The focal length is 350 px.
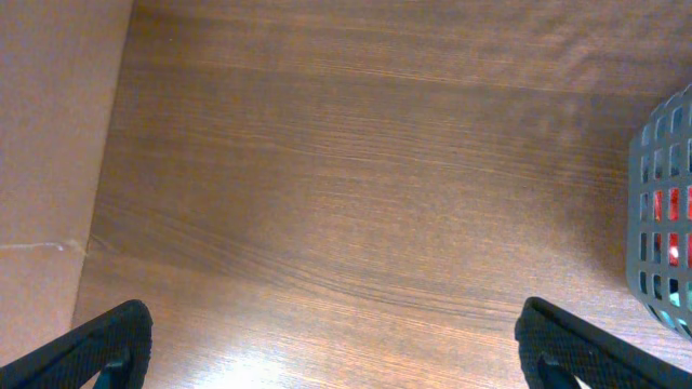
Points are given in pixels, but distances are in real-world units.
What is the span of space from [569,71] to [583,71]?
1.4cm

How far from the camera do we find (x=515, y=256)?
38.9 cm

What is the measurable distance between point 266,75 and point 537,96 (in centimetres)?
33.8

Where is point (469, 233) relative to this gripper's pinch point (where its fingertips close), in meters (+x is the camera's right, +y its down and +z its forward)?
(0.141, 0.010, 0.305)

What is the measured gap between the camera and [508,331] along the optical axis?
38.3 cm

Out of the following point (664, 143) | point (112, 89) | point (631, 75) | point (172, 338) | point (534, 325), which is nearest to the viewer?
point (534, 325)

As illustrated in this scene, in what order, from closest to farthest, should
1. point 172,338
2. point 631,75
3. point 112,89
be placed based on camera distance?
point 631,75 → point 172,338 → point 112,89

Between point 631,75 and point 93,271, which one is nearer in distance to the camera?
point 631,75

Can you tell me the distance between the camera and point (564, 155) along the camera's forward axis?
0.39 meters

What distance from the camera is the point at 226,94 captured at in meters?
0.48

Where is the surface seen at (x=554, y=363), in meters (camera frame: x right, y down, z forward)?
(0.049, 0.040, 0.082)

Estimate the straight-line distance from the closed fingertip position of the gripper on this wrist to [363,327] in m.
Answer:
0.34

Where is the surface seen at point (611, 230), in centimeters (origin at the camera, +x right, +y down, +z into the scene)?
(28.3, 3.7, 37.2)

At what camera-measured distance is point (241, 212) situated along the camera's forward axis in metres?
0.46

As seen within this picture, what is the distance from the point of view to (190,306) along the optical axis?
46.2 centimetres

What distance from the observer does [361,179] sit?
0.43 metres

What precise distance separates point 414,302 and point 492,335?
91mm

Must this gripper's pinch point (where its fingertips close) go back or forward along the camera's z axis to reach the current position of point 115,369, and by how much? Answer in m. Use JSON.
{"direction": "back", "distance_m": 0.022}

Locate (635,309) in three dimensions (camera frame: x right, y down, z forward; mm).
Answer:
(299, 118, 361)

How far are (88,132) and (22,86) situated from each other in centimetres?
9.5

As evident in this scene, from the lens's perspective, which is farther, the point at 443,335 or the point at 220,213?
the point at 220,213

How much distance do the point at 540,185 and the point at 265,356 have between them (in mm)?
384

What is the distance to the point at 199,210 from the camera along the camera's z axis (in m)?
0.47

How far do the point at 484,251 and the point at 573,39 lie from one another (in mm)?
263

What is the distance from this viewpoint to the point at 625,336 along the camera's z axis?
0.36m

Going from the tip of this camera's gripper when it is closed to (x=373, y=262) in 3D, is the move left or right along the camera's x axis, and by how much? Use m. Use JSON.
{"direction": "right", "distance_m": 0.032}

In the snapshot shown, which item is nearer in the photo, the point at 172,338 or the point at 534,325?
the point at 534,325
